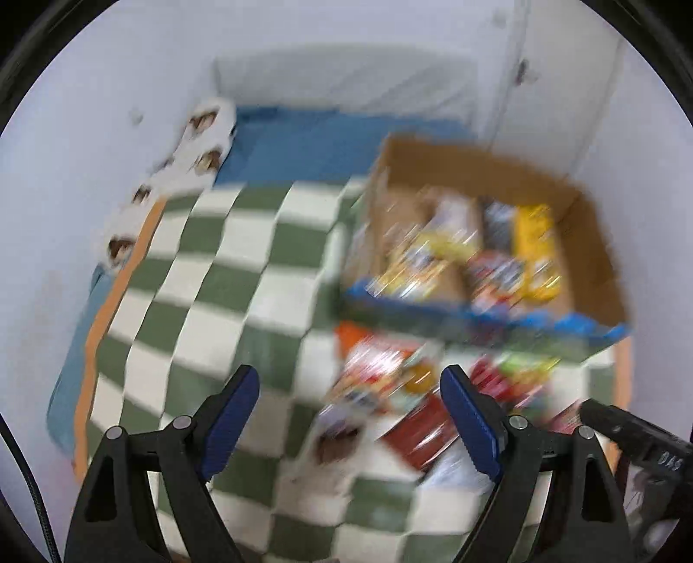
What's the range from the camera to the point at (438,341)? Approximately 26.2 centimeters.
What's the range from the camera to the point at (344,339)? Approximately 26.8 centimeters.
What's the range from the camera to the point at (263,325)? Approximately 28.3 centimeters.
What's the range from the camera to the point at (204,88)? Approximately 108.3 centimeters.
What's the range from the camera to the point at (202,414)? Approximately 7.3 centimeters.
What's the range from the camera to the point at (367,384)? Approximately 25.0 centimeters.
